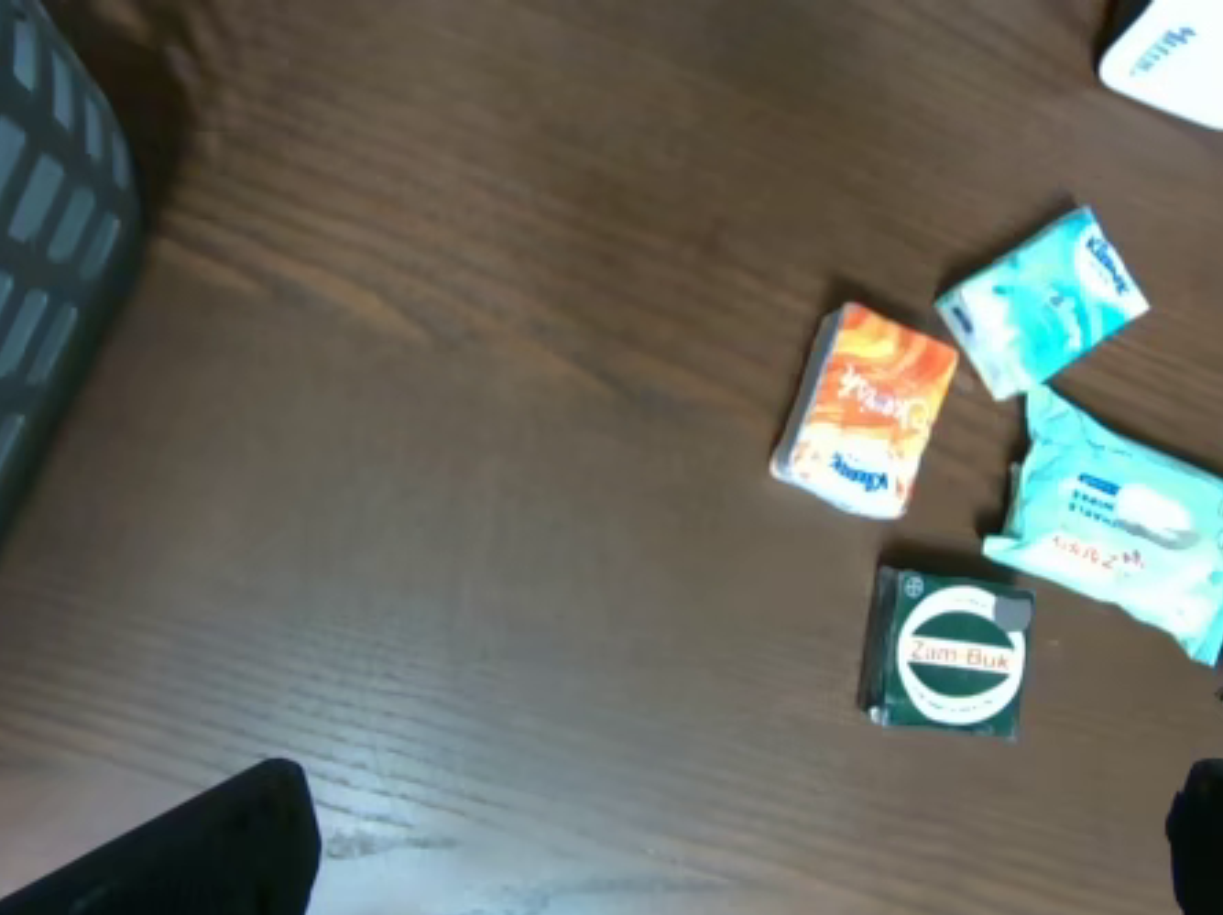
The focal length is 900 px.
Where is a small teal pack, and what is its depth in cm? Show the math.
Pixel: (1031, 314)
Endpoints: (969, 354), (1119, 257)
Size in pixels = sqrt((1119 - 969)^2 + (354 - 257)^2) = 179 px
Actual size: about 7.6 cm
Depth = focal length * actual size / size in pixels = 900 * 7.6 / 179 = 38.2 cm
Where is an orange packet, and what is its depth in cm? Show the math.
Pixel: (878, 375)
Endpoints: (832, 500), (897, 325)
Size in pixels = sqrt((897 - 832)^2 + (500 - 325)^2) = 187 px
Actual size: about 7.4 cm
Depth = focal length * actual size / size in pixels = 900 * 7.4 / 187 = 35.6 cm
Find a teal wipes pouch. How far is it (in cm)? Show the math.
Pixel: (1133, 531)
Endpoints: (1089, 594), (1157, 453)
Size in pixels = sqrt((1157 - 1089)^2 + (594 - 453)^2) = 157 px
Actual size: about 6.6 cm
Depth = focal length * actual size / size in pixels = 900 * 6.6 / 157 = 37.8 cm
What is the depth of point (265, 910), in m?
0.09
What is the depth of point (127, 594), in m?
0.32
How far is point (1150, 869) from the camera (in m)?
0.41
